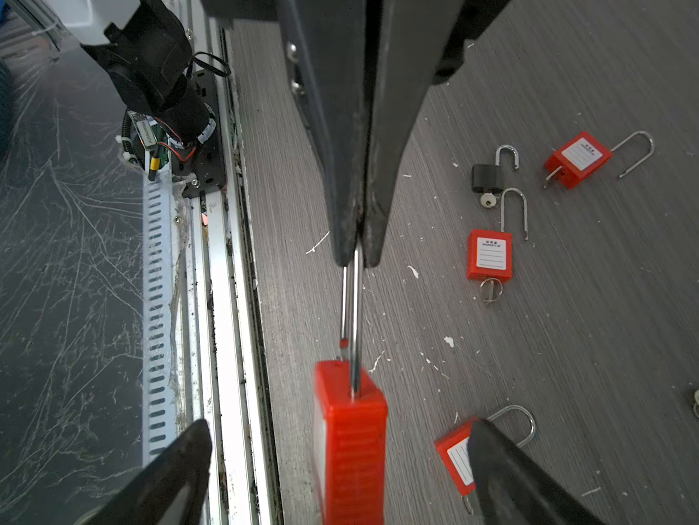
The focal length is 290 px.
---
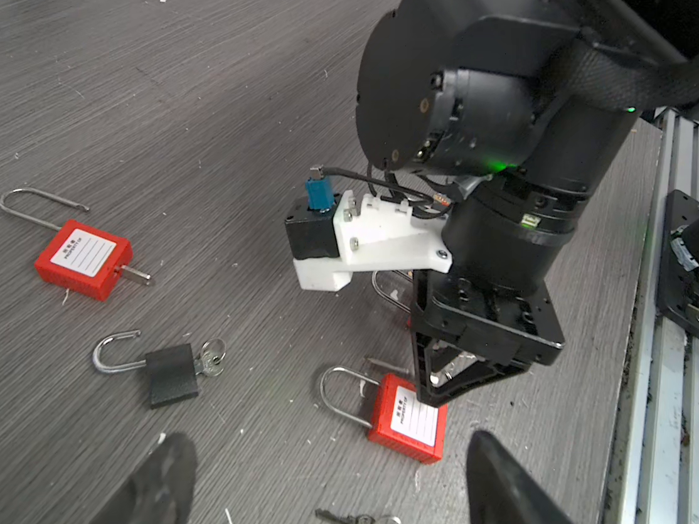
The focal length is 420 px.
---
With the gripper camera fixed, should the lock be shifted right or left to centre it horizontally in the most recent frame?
right

